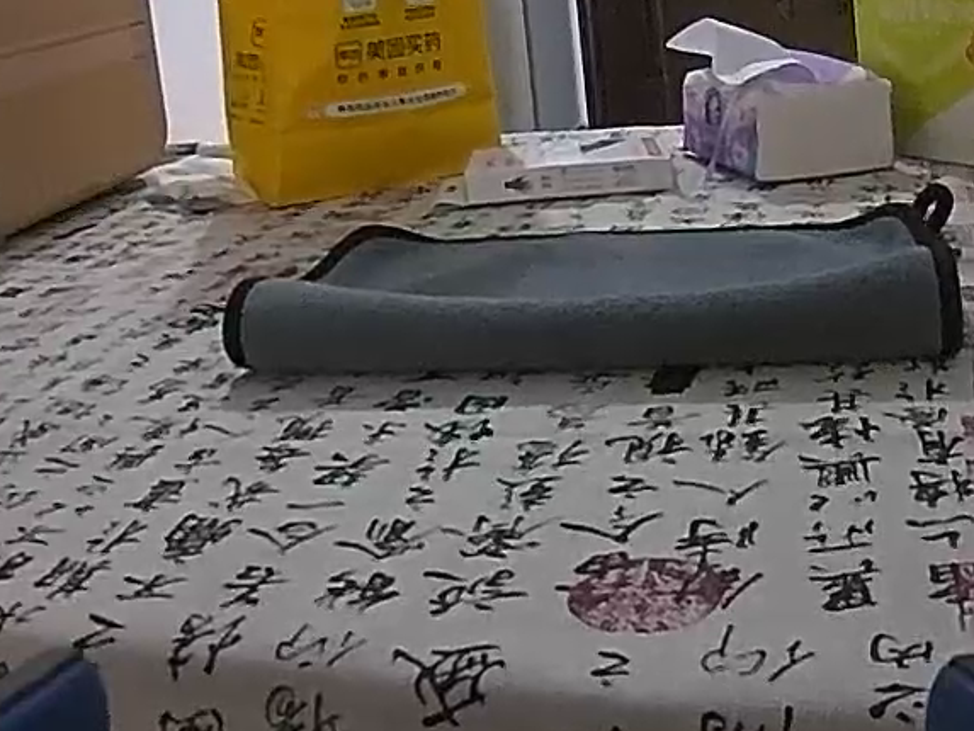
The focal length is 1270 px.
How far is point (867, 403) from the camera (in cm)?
42.7
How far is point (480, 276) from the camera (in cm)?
57.7
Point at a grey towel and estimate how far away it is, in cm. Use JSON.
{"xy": [872, 286], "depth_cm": 45.7}
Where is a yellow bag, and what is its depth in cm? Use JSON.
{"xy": [352, 11], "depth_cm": 82.3}
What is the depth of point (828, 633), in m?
0.294
